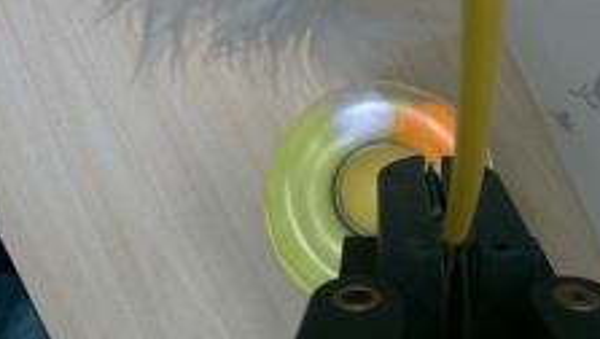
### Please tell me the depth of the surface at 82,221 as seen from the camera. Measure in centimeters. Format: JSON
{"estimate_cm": 31.6}

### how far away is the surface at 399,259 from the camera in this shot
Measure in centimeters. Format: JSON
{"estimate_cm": 8.1}

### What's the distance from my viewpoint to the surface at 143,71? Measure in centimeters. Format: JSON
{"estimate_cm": 31.8}

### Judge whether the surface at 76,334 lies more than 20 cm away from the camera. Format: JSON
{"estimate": true}

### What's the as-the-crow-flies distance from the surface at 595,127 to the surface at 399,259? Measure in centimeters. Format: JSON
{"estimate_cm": 20.7}

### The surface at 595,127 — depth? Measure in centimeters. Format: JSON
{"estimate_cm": 24.8}

